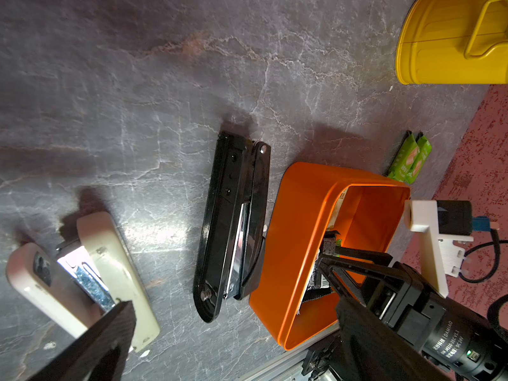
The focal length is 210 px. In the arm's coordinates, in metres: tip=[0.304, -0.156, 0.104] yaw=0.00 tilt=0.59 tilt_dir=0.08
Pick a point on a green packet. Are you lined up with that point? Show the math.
Green packet: pixel (424, 144)
Spot straight below the gripper: (170, 215)
Offset right in the image: about 0.441 m
Offset up in the image: about -0.005 m, ignoring height (the point only appears above the landing spot because of the viewpoint)
Image right, in the arm's axes = (cos(yaw), sin(yaw)) = (cos(0.00), sin(0.00)) = (1.000, 0.000)
Image up, in the arm's axes = (-sin(yaw), cos(yaw)) = (0.000, 1.000)
Move = offset right * image right + offset up * image up = 0.441 * (1.000, 0.000) + (-0.005) * (0.000, 1.000) = (0.441, -0.005) m
Goal = tip + move = (0.304, -0.156) + (0.441, -0.005) = (0.745, -0.161) m
Length of the move = sqrt(0.441^2 + (-0.005)^2) = 0.441 m
Lined up (within 0.02 m)? 0.441 >= 0.02, so no
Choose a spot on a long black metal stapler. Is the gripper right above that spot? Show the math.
Long black metal stapler: pixel (231, 248)
Spot straight below the gripper: (170, 215)
Offset right in the image: about 0.034 m
Offset up in the image: about -0.023 m
Image right, in the arm's axes = (cos(yaw), sin(yaw)) = (cos(0.00), sin(0.00)) = (1.000, 0.000)
Image up, in the arm's axes = (-sin(yaw), cos(yaw)) = (0.000, 1.000)
Move = offset right * image right + offset up * image up = 0.034 * (1.000, 0.000) + (-0.023) * (0.000, 1.000) = (0.034, -0.023) m
Goal = tip + move = (0.304, -0.156) + (0.034, -0.023) = (0.338, -0.179) m
Length of the move = sqrt(0.034^2 + (-0.023)^2) = 0.041 m
Lined up (within 0.02 m)? 0.041 >= 0.02, so no
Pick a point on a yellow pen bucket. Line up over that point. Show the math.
Yellow pen bucket: pixel (466, 41)
Spot straight below the gripper: (170, 215)
Offset right in the image: about 0.282 m
Offset up in the image: about 0.120 m
Image right, in the arm's axes = (cos(yaw), sin(yaw)) = (cos(0.00), sin(0.00)) = (1.000, 0.000)
Image up, in the arm's axes = (-sin(yaw), cos(yaw)) = (0.000, 1.000)
Move = offset right * image right + offset up * image up = 0.282 * (1.000, 0.000) + 0.120 * (0.000, 1.000) = (0.282, 0.120) m
Goal = tip + move = (0.304, -0.156) + (0.282, 0.120) = (0.586, -0.036) m
Length of the move = sqrt(0.282^2 + 0.120^2) = 0.306 m
Lined up to begin with (within 0.02 m)? 0.306 >= 0.02, so no
